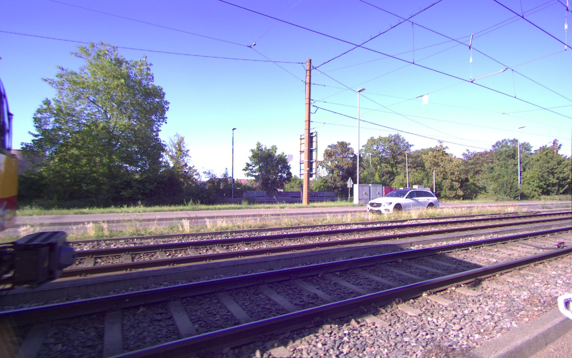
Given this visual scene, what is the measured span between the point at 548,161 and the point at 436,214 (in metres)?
40.7

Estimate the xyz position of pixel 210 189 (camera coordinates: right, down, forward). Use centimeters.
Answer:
(-840, 89, 3180)

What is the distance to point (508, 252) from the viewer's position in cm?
681

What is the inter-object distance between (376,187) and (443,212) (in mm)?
11479

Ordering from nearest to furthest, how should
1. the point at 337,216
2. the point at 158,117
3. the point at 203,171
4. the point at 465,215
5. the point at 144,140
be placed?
the point at 337,216 → the point at 465,215 → the point at 144,140 → the point at 158,117 → the point at 203,171

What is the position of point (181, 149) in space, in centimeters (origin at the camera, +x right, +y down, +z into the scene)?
(-1576, -448, 4333)

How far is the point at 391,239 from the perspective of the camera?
7.46m

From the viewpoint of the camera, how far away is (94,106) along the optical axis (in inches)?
1028

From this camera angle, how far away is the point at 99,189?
2555 cm

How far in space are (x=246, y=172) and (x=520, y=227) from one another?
110 feet

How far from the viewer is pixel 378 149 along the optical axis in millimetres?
58709

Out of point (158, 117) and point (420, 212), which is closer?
point (420, 212)

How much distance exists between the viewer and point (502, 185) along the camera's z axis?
35.2m

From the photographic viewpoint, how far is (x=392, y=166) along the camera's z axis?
190 ft

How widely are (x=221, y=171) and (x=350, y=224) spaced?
26339 mm

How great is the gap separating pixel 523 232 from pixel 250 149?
33.9 m

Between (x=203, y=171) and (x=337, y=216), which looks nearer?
(x=337, y=216)

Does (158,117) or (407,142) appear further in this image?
(407,142)

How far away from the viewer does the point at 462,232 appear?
881cm

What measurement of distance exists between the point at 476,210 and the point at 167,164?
30.6 m

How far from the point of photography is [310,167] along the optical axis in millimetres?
23162

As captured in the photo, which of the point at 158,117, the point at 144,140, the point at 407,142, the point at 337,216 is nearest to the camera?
the point at 337,216

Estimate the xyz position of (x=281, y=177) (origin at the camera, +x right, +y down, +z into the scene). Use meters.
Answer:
(-0.92, -0.50, 39.34)
